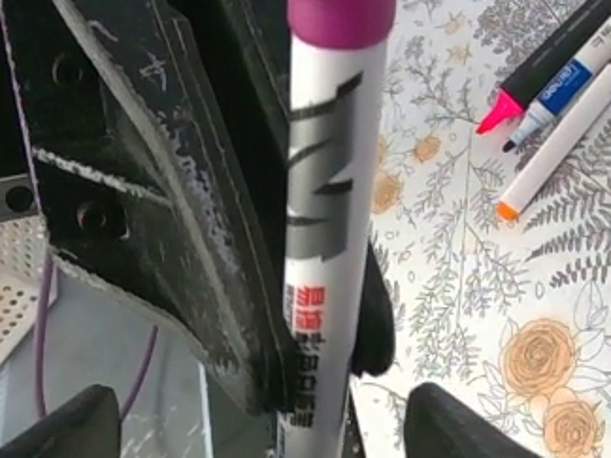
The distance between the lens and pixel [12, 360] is 89.7cm.
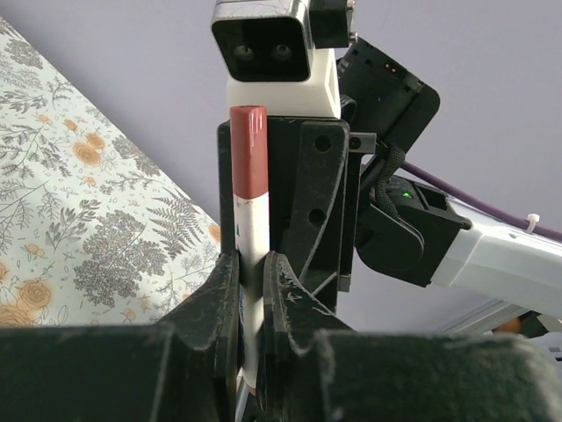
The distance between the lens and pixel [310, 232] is 16.8cm.
